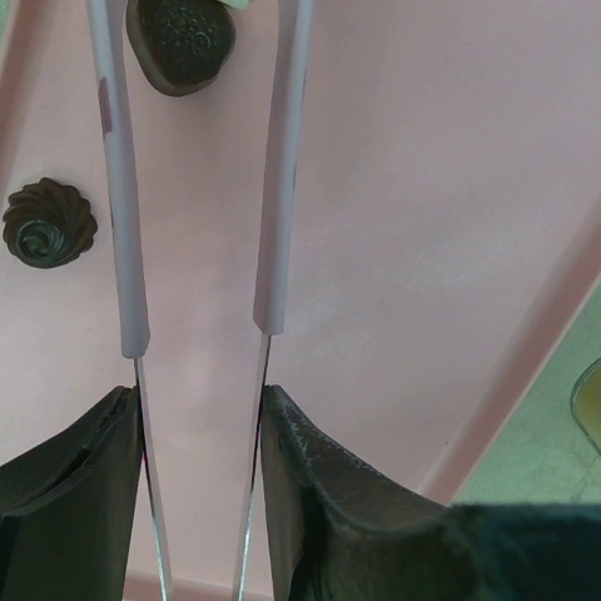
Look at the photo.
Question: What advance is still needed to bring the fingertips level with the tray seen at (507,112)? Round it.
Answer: 9 centimetres

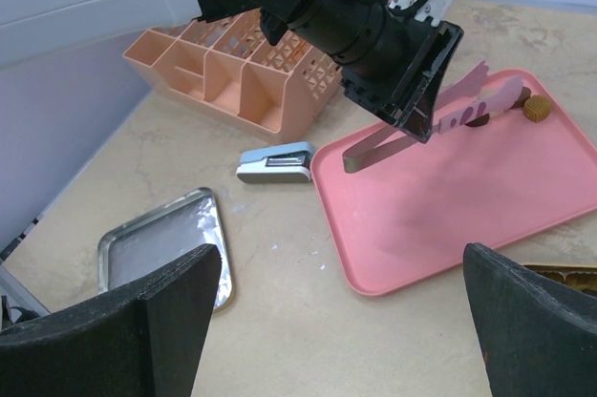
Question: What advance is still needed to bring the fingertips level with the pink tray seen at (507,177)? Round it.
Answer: 24 centimetres

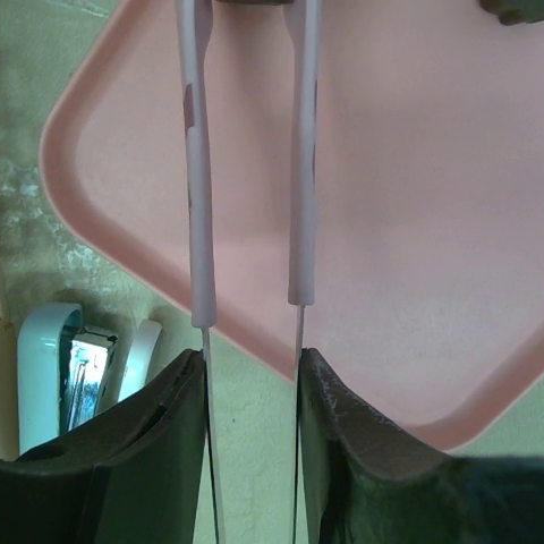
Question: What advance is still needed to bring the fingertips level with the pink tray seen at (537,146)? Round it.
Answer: 8 centimetres

